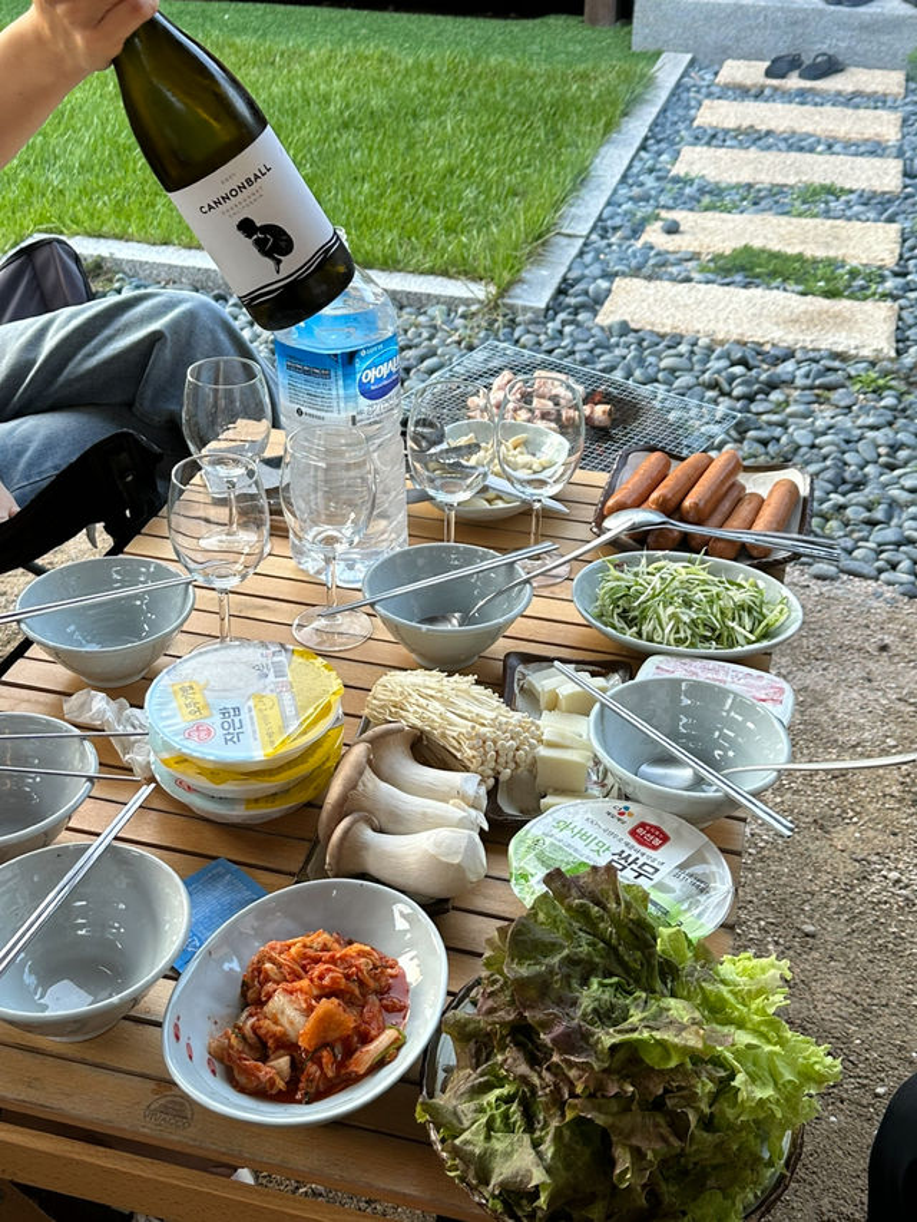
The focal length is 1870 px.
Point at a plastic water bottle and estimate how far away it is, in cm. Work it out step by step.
Location: (357, 394)
Edges: (357, 268), (360, 583)
Apparent span = √((360 - 357)² + (583 - 268)²) = 315 px
True span ≈ 24.5 cm
Depth = focal length × true span / apparent span = 1870 × 24.5 / 315 = 145.4 cm
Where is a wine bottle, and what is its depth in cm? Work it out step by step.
Location: (229, 176)
Edges: (135, 30), (315, 311)
Apparent span = √((315 - 135)² + (311 - 30)²) = 334 px
True span ≈ 24.8 cm
Depth = focal length × true span / apparent span = 1870 × 24.8 / 334 = 138.9 cm
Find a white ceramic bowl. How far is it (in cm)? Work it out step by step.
Location: (288, 921)
Edges: (168, 1065), (429, 919)
Apparent span = √((429 - 168)² + (1065 - 919)²) = 299 px
True span ≈ 17.6 cm
Depth = focal length × true span / apparent span = 1870 × 17.6 / 299 = 110.1 cm
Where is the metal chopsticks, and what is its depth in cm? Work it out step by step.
Location: (684, 754)
Edges: (552, 662), (793, 831)
Apparent span = √((793 - 552)² + (831 - 662)²) = 294 px
True span ≈ 18.5 cm
Depth = focal length × true span / apparent span = 1870 × 18.5 / 294 = 117.7 cm
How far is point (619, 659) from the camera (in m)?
1.412
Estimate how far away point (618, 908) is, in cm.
102.5
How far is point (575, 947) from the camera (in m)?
1.014
